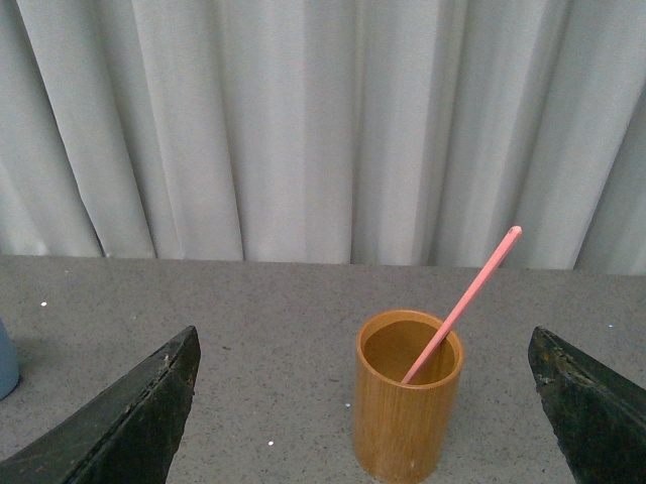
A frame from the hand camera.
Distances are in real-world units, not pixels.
**How much is the distance from the point at 475,136 to the point at 362,368?**
approximately 40.6 cm

**Going by depth from the camera, is the point at 475,136 the nearer one relative to the point at 474,387? (yes/no)**
no

**From this vantage point, how far off is the point at 380,189?**
approximately 60.6 cm

**How far away from the viewer does the point at 227,466 sit?**
approximately 35.8 cm

